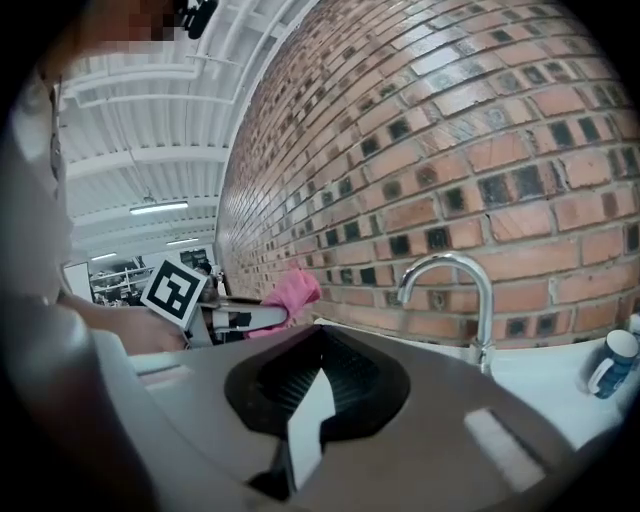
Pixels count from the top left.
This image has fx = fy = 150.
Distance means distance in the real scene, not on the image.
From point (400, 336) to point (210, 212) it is 4636 millimetres.
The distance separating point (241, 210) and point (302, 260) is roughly 971 millimetres.
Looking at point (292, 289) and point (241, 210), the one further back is point (241, 210).
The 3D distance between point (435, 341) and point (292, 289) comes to 330 millimetres.
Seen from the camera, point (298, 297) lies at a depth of 225 millimetres.
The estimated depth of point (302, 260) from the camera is 596 millimetres.
